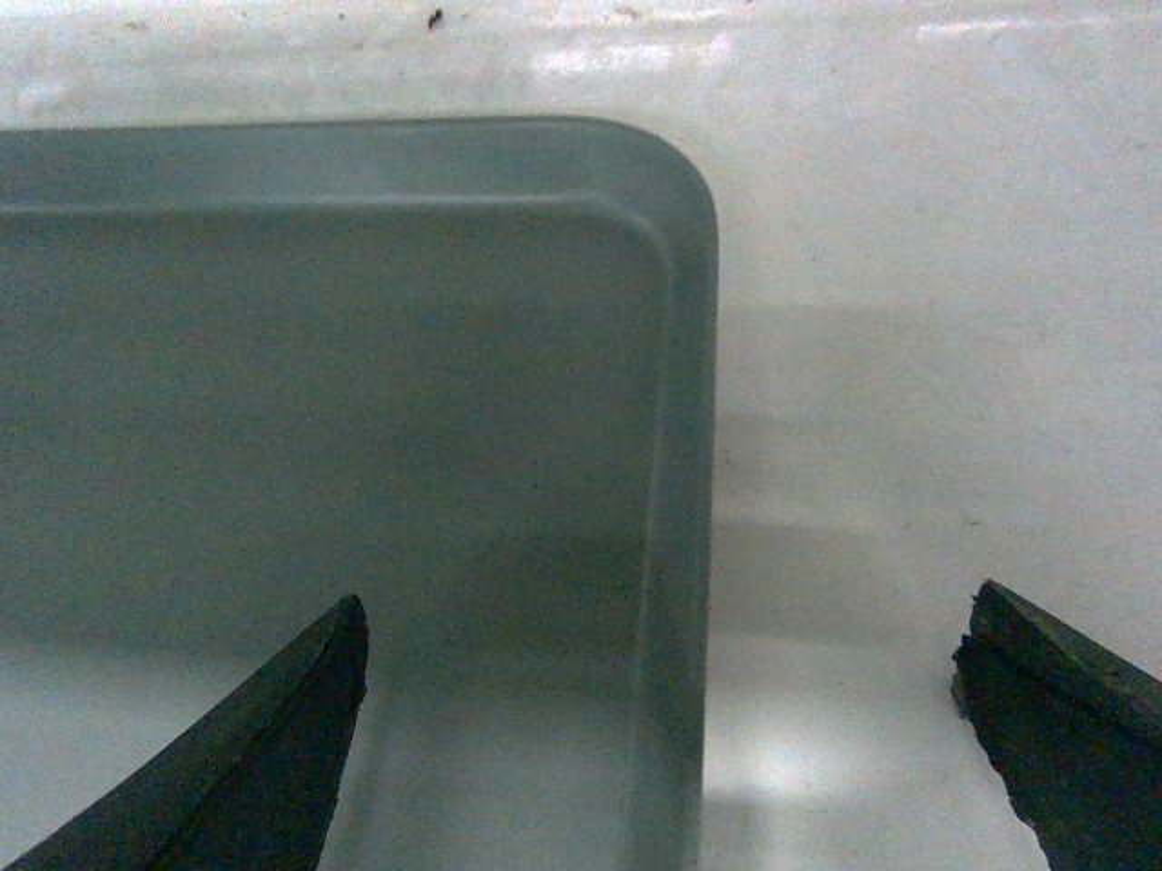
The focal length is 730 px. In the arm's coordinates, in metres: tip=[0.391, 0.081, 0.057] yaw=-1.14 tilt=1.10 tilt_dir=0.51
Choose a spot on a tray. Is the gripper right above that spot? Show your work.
Tray: at (364, 400)
Going straight down, the gripper lands at: (662, 635)
Offset right in the image ≈ -0.056 m
Offset up in the image ≈ 0.048 m
Image right, in the arm's axes = (cos(yaw), sin(yaw)) = (cos(-1.14), sin(-1.14)) = (0.418, -0.909)
Image up, in the arm's axes = (-sin(yaw), cos(yaw)) = (0.909, 0.418)
Move = offset right × image right + offset up × image up = -0.056 × (0.418, -0.909) + 0.048 × (0.909, 0.418) = (0.020, 0.071) m
New position = tip + move = (0.391, 0.081) + (0.020, 0.071) = (0.411, 0.152) m
Length of the move = √(0.020² + 0.071²) = 0.074 m
Lined up (within 0.02 m)? 0.074 ≥ 0.02, so no
